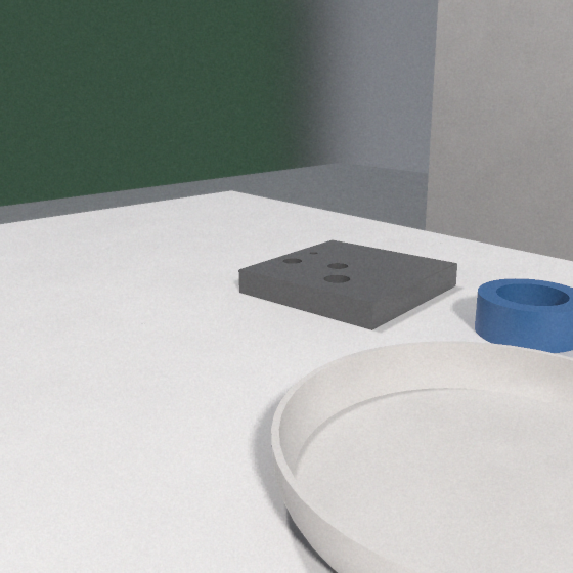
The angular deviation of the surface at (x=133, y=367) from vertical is 90°.
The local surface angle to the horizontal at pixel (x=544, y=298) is 90°.
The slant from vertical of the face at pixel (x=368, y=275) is 90°.
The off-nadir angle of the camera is 72°.
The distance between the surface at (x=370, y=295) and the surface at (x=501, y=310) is 6.2 cm.
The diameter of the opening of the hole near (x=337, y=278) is 1.4 cm.
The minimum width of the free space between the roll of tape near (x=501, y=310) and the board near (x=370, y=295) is 3.4 cm.
